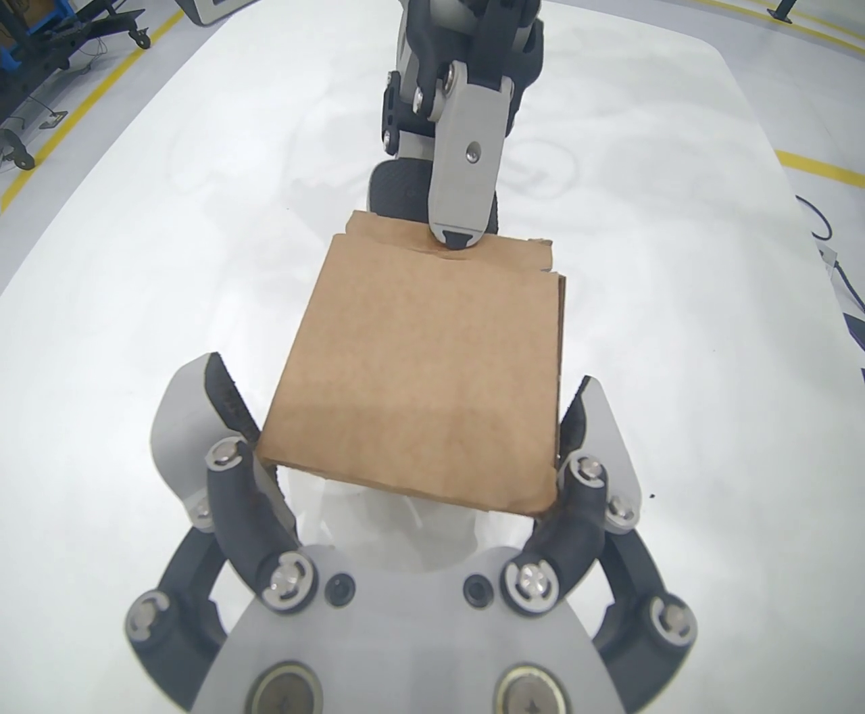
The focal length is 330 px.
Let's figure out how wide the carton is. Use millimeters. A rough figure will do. My estimate is 85mm.
